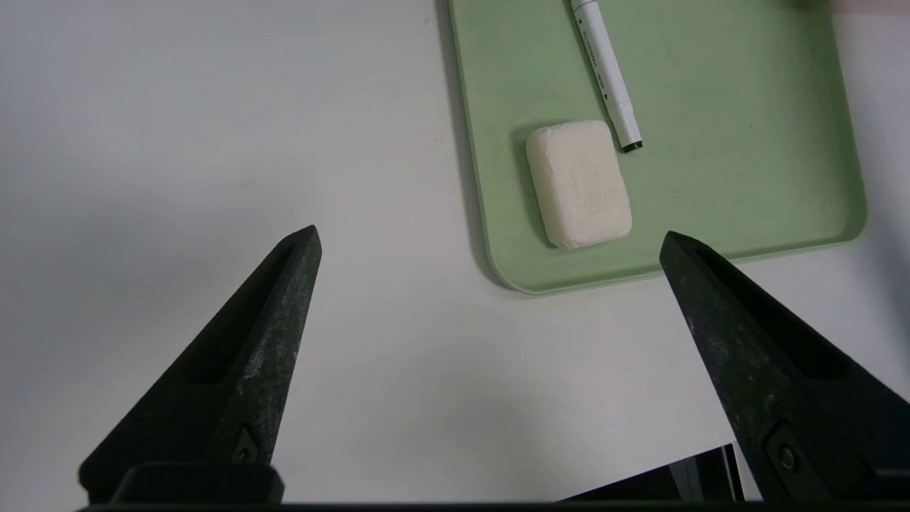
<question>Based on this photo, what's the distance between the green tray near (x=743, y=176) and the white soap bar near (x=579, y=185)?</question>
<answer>184 mm</answer>
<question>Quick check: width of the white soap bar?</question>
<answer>62 mm</answer>
